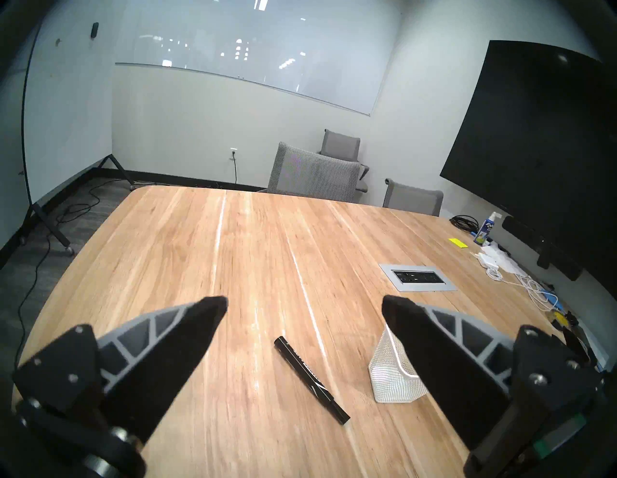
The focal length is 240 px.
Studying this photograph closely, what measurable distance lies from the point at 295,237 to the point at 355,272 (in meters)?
0.212

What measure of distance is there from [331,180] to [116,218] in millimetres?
958

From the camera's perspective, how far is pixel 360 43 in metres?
2.166

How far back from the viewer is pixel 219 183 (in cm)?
262.0

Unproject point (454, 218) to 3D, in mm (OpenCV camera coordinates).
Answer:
(909, -117, 1379)

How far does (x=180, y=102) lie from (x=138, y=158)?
0.748m

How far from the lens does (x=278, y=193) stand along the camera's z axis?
48.79 inches

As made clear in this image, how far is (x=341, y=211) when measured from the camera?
101.7 cm

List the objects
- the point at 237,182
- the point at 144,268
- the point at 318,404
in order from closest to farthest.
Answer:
the point at 318,404, the point at 144,268, the point at 237,182

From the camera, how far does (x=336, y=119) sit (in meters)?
2.543

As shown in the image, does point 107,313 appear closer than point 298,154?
Yes

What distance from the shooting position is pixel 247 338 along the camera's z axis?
0.391 meters

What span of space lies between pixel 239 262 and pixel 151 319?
0.499 m

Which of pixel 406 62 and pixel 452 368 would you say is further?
pixel 406 62

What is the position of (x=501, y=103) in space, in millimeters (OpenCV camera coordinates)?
(1084, -743, 1077)

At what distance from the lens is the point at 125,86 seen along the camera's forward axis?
1.864 metres

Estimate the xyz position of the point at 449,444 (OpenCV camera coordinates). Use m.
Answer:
(0.225, 0.327, 0.291)

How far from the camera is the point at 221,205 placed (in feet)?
2.587

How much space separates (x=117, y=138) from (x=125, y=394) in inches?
117.43

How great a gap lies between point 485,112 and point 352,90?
1.597 m

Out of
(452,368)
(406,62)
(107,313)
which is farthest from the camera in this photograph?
(406,62)

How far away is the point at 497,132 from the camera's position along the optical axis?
3.668 feet

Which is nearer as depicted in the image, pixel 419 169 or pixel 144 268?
pixel 144 268
